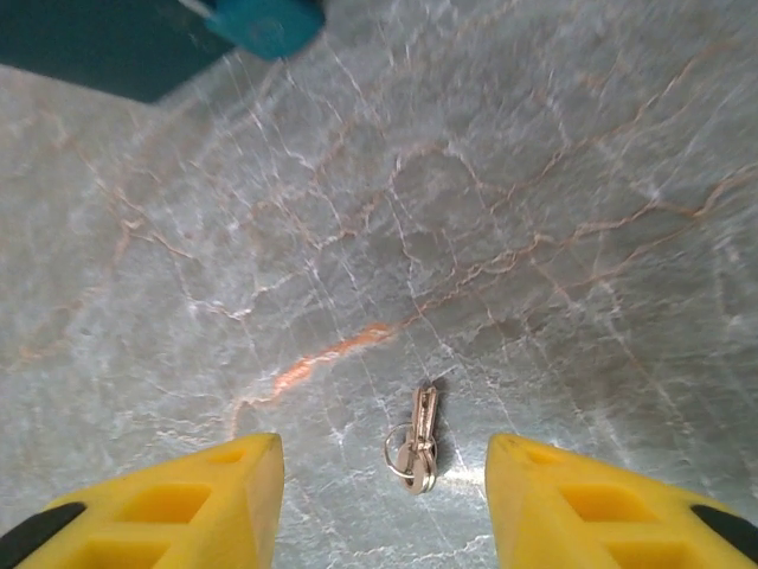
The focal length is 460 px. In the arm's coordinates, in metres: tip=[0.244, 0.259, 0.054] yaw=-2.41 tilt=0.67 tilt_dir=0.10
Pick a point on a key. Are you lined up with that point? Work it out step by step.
Key: pixel (415, 440)
Going straight down, the gripper lands at: (463, 399)
Error right in the image ≈ -0.015 m
Error up in the image ≈ -0.015 m
Image right, in the arm's axes = (cos(yaw), sin(yaw)) = (cos(-2.41), sin(-2.41)) = (-0.744, -0.668)
Image up, in the arm's axes = (-sin(yaw), cos(yaw)) = (0.668, -0.744)
Move = error right × image right + error up × image up = -0.015 × (-0.744, -0.668) + (-0.015) × (0.668, -0.744) = (0.001, 0.021) m
Target = tip + move = (0.244, 0.259) + (0.001, 0.021) = (0.245, 0.280) m
Distance to move = √(0.001² + 0.021²) = 0.021 m
Lined up (within 0.02 m)? 0.021 ≥ 0.02, so no
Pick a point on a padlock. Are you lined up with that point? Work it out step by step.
Padlock: pixel (268, 24)
Going straight down, the gripper lands at: (463, 399)
Error right in the image ≈ -0.053 m
Error up in the image ≈ 0.105 m
Image right, in the arm's axes = (cos(yaw), sin(yaw)) = (cos(-2.41), sin(-2.41)) = (-0.744, -0.668)
Image up, in the arm's axes = (-sin(yaw), cos(yaw)) = (0.668, -0.744)
Move = error right × image right + error up × image up = -0.053 × (-0.744, -0.668) + 0.105 × (0.668, -0.744) = (0.110, -0.043) m
Target = tip + move = (0.244, 0.259) + (0.110, -0.043) = (0.354, 0.216) m
Distance to move = √(0.110² + (-0.043)²) = 0.118 m
Lined up (within 0.02 m)? 0.118 ≥ 0.02, so no
